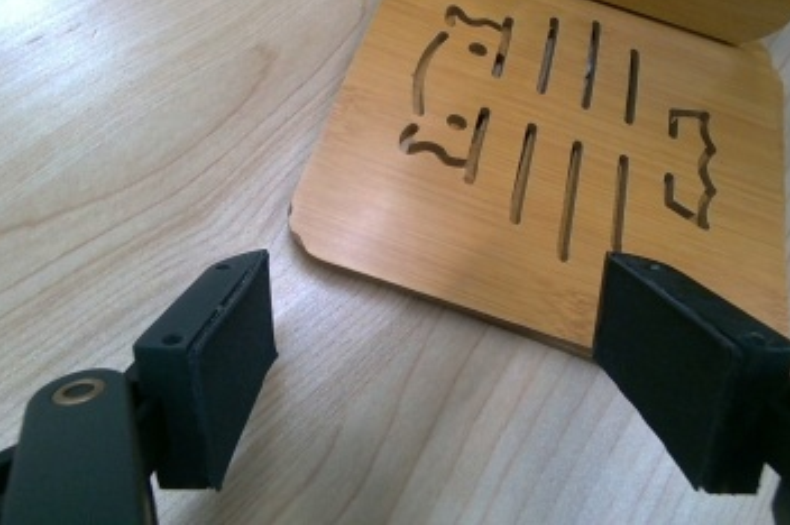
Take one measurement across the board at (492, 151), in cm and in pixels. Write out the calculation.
True size ≈ 13.9 cm
Edge pixels: (334, 108), (782, 231)
Size in pixels = √((782 − 334)² + (231 − 108)²) = 465 px
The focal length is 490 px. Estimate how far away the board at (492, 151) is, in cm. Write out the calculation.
Distance = focal length × true size / size in pixels = 490 × 13.9 / 465 = 14.6 cm
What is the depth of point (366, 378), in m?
0.12
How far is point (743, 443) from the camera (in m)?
0.07
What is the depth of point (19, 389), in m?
0.11
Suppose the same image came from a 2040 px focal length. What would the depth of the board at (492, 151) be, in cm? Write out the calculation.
Distance = focal length × true size / size in pixels = 2040 × 13.9 / 465 = 61.0 cm
